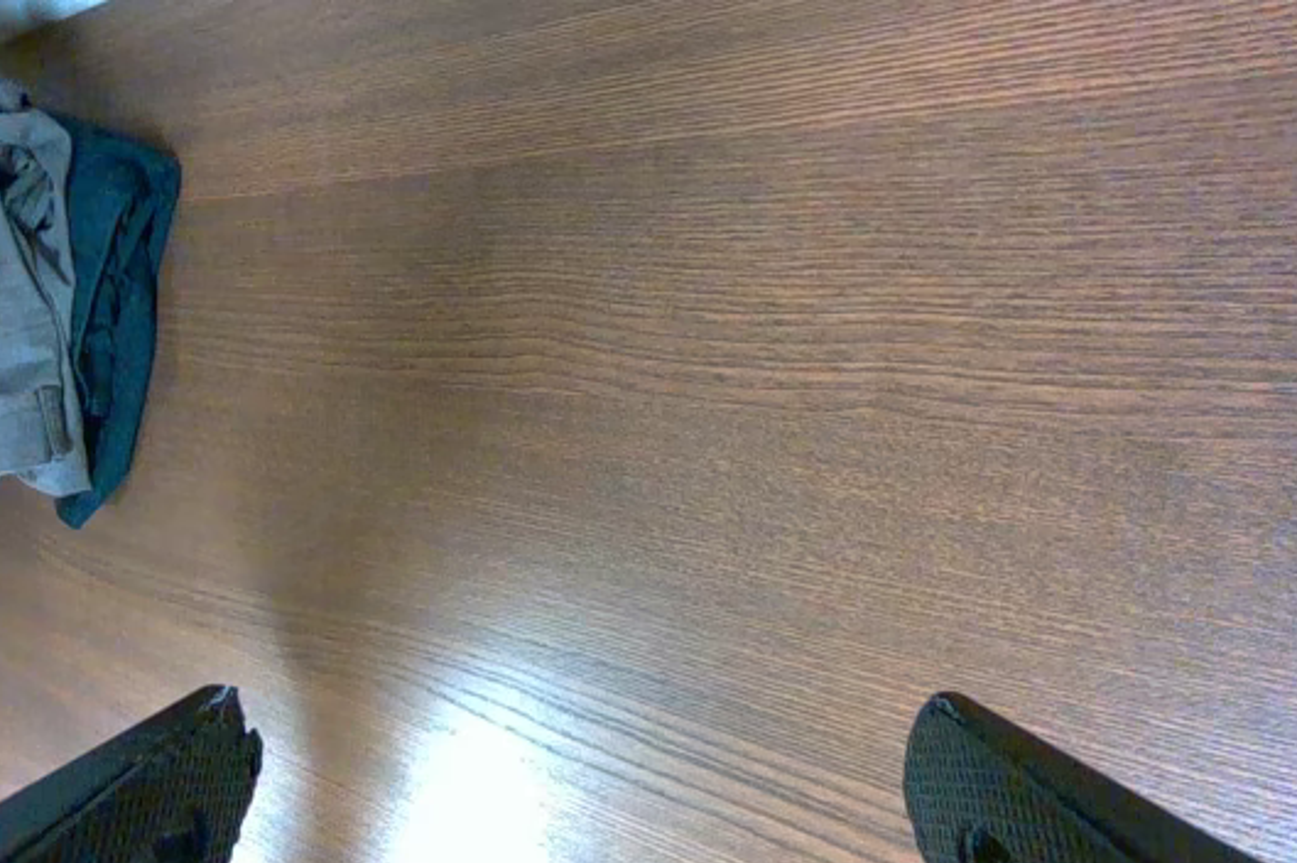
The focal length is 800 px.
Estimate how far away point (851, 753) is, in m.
0.291
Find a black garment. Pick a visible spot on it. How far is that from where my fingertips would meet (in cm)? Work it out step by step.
Where the fingertips would meet: at (577, 731), depth ≈ 9.5 cm
Black garment: at (126, 180), depth ≈ 49.4 cm
Ahead = object depth - fingertip depth = 49.4 - 9.5 = 39.9 cm
Right of the fingertips ≈ -28.3 cm
Down from the fingertips ≈ -19.7 cm
Total distance = √(ahead² + right² + down²) = √(39.9² + (-28.3)² + (-19.7)²) = 52.7 cm
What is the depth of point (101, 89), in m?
0.569
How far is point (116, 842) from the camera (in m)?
0.068
